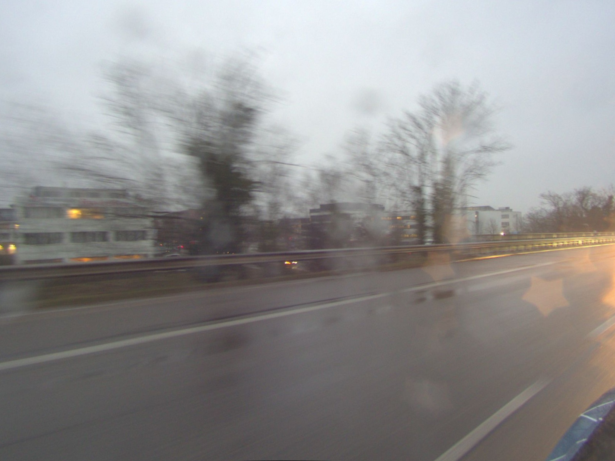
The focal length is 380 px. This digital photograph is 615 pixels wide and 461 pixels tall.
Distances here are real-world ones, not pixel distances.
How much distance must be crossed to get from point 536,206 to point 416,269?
52921 mm

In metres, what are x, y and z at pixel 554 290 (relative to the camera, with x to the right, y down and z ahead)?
(5.70, 1.34, 9.19)

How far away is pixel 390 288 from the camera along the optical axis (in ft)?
31.4

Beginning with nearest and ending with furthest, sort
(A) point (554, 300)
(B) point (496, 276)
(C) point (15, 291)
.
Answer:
(A) point (554, 300), (C) point (15, 291), (B) point (496, 276)

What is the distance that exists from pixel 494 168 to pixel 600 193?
3458cm

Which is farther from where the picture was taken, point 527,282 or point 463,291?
point 527,282

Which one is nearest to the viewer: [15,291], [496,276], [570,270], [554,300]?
[554,300]

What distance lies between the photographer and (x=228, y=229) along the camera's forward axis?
16.3 metres

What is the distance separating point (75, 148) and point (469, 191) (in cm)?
2289

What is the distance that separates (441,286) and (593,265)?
9420 millimetres

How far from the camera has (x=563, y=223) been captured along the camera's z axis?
57.5 meters

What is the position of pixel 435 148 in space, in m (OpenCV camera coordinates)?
(8.48, -5.29, 25.90)

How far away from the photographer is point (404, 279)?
11.3 meters

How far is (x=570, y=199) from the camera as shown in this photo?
57335 mm

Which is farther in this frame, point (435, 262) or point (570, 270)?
point (435, 262)

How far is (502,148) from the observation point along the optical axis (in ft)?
77.9

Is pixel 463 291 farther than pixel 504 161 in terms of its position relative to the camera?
No

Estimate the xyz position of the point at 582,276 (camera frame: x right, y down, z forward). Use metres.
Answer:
(8.20, 1.33, 11.90)

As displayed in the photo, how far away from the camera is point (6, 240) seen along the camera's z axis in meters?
10.2

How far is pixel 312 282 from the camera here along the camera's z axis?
10669mm

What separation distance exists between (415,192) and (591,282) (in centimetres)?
1417

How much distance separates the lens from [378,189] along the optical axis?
997 inches

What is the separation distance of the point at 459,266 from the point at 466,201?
1321cm
